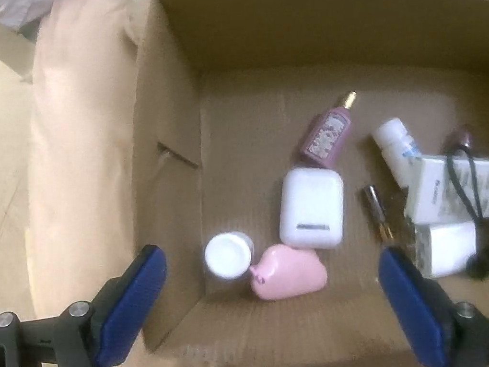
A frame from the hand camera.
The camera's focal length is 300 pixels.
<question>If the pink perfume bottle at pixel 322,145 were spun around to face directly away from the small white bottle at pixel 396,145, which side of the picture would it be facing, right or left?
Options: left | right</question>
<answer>left</answer>
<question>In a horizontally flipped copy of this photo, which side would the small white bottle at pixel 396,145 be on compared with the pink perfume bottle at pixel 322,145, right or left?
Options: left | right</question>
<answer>left</answer>
